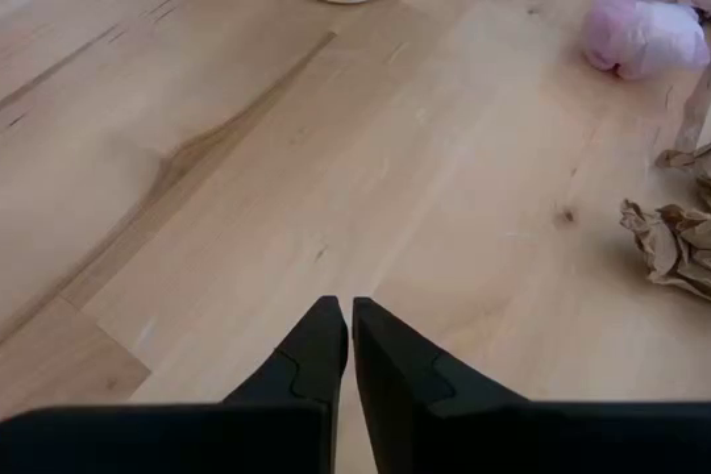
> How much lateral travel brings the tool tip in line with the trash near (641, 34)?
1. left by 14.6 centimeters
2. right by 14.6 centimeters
2
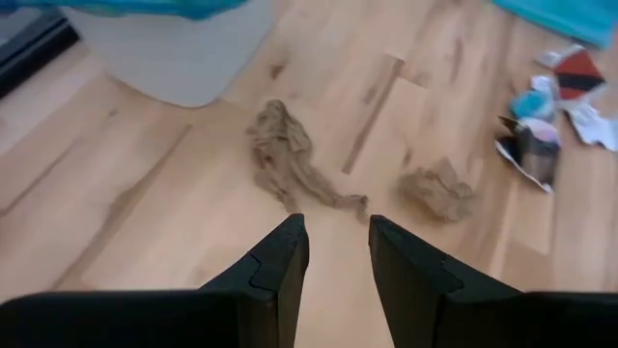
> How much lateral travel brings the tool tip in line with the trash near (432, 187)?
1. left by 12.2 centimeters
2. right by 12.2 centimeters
2
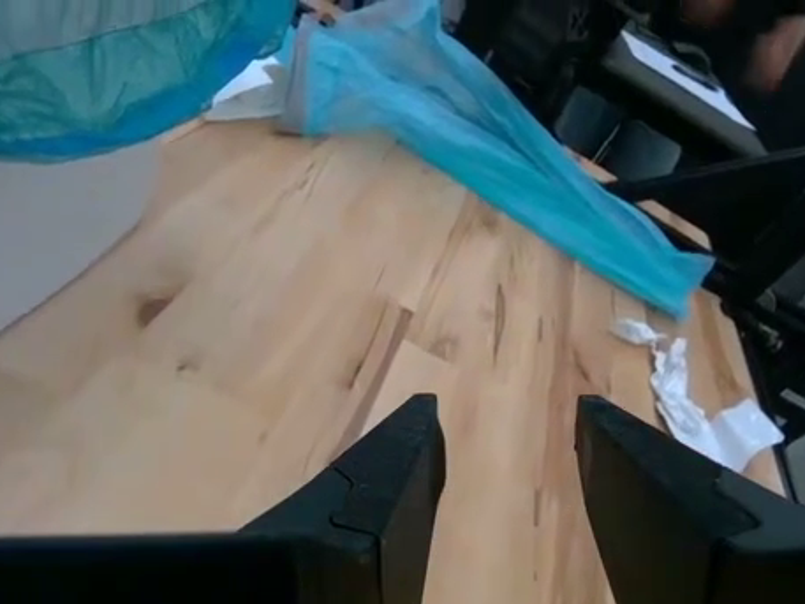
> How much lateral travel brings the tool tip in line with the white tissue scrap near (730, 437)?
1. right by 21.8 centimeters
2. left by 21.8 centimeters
1
